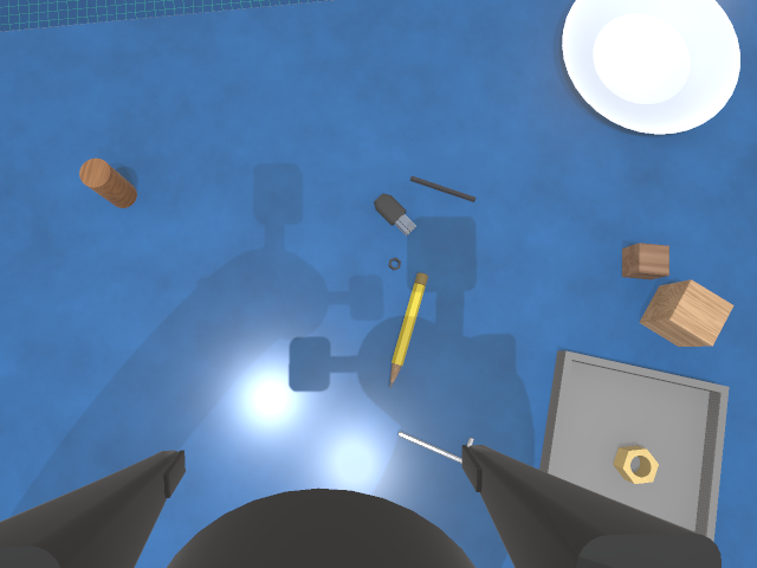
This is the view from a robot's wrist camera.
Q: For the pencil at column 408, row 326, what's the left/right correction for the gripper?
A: Probably 2.8 inches right.
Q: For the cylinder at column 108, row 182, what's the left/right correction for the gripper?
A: Probably 6.7 inches left.
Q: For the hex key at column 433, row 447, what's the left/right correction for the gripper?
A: Probably 3.5 inches right.
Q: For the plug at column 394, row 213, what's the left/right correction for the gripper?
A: Probably 2.3 inches right.
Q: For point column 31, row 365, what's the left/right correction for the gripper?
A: Probably 9.7 inches left.
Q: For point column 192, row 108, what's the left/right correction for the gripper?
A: Probably 4.8 inches left.
